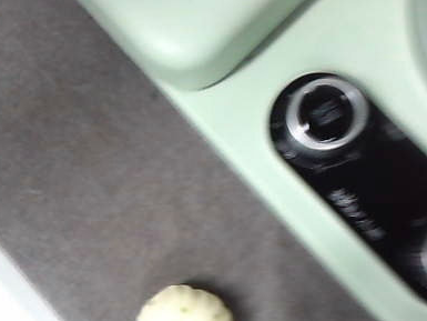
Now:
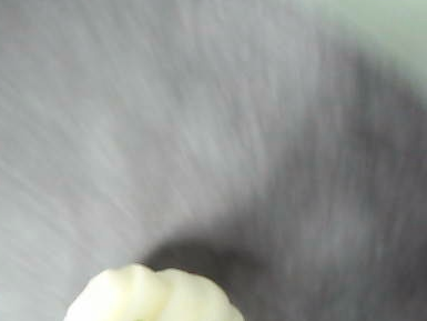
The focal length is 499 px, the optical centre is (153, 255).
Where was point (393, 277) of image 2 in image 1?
[280, 306]
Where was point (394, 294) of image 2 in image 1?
[279, 314]
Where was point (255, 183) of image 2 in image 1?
[231, 255]
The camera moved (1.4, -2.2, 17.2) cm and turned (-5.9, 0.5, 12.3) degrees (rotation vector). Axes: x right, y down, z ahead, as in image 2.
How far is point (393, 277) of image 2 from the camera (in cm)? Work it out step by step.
Match in image 1: (280, 306)
Lens distortion: small
Corrected for the turn = (280, 306) rotated by (5.9, -0.5, -12.3) degrees = (278, 227)
Disparity in x = 278 - 393 = -115 px
Pixels from centre = 278 - 153 = 125 px
Depth = (focal length * move right - pixels from centre * move ahead) / disparity = (499 * 1.4 - 125 * 17.2) / (-115) = (698.6 - 2150) / (-115) = -1451.4 / (-115) = 12.6 cm
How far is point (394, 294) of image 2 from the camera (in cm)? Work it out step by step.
Match in image 1: (279, 314)
Lens distortion: small
Corrected for the turn = (279, 314) rotated by (5.9, -0.5, -12.3) degrees = (278, 235)
Disparity in x = 278 - 394 = -116 px
Pixels from centre = 278 - 153 = 125 px
Depth = (focal length * move right - pixels from centre * move ahead) / disparity = (499 * 1.4 - 125 * 17.2) / (-116) = (698.6 - 2150) / (-116) = -1451.4 / (-116) = 12.5 cm
